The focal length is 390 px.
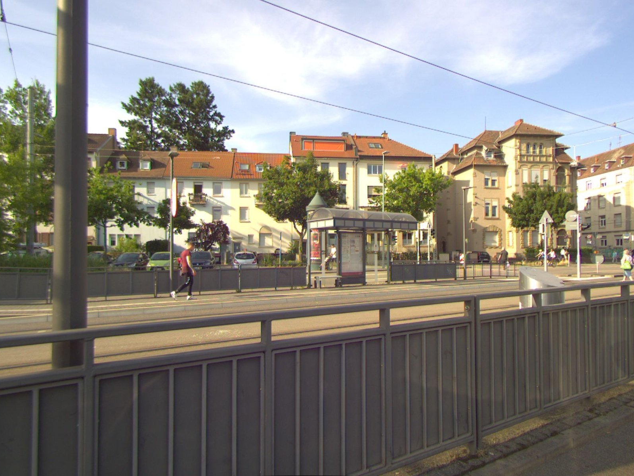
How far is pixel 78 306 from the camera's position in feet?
30.0

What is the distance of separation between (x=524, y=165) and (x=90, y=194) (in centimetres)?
4928

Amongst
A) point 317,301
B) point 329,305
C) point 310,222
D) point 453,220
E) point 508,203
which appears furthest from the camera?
point 453,220

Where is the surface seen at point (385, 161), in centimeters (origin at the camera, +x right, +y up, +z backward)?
(875, 944, -5044)

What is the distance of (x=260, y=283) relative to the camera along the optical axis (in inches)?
568

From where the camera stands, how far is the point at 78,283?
11.4 metres

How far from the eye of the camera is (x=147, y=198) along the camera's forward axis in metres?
46.5

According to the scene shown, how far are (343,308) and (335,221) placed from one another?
440 centimetres

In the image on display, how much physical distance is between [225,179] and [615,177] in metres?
63.4

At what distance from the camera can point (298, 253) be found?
3959cm

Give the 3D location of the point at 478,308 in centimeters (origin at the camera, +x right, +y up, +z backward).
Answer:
(409, -172, -993)

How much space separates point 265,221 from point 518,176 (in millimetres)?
32661

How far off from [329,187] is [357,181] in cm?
1230

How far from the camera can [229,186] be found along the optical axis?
47892 millimetres

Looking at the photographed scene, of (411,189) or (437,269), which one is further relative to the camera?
(411,189)

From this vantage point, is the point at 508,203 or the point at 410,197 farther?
the point at 508,203

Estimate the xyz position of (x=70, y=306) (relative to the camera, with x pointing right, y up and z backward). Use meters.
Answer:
(-6.02, -1.59, -9.39)

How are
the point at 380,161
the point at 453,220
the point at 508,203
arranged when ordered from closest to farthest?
the point at 508,203
the point at 380,161
the point at 453,220

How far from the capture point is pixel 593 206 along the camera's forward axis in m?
70.1

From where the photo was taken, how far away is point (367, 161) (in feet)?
165

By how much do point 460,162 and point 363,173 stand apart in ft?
46.7

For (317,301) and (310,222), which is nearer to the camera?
(317,301)

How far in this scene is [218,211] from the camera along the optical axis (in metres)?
47.8
